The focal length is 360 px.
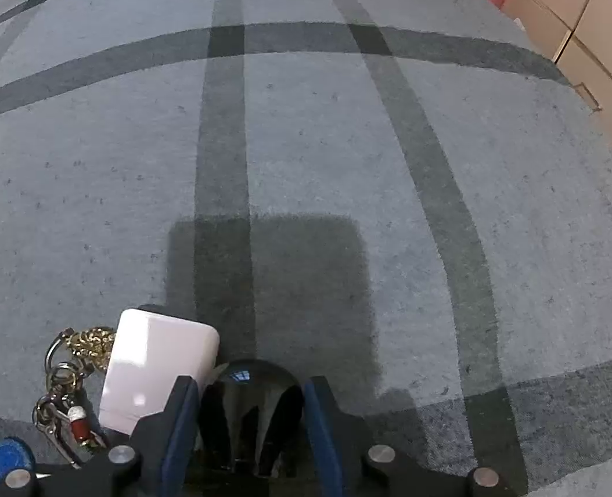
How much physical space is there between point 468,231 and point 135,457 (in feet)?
0.582

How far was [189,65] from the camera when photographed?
9.13 inches

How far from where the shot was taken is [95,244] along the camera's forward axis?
0.161m

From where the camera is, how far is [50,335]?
0.137 m

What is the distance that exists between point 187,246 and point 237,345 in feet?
0.178

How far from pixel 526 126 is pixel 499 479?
0.833 feet

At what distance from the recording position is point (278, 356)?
141 mm

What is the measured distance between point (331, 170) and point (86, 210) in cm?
13.6

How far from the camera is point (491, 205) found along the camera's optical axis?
18.7 cm

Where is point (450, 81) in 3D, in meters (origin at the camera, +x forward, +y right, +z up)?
(0.242, 0.116, 0.132)

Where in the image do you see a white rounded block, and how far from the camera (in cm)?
(157,368), 11.9 cm

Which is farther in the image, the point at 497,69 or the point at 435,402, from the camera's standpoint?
the point at 497,69

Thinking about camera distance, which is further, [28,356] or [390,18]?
[390,18]

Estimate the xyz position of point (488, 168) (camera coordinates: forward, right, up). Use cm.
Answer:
(20.0, 11.5, 5.2)

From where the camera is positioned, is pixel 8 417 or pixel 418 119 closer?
pixel 8 417

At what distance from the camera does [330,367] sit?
5.52 inches

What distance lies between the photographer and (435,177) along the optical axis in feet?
0.631

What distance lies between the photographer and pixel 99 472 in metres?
0.057
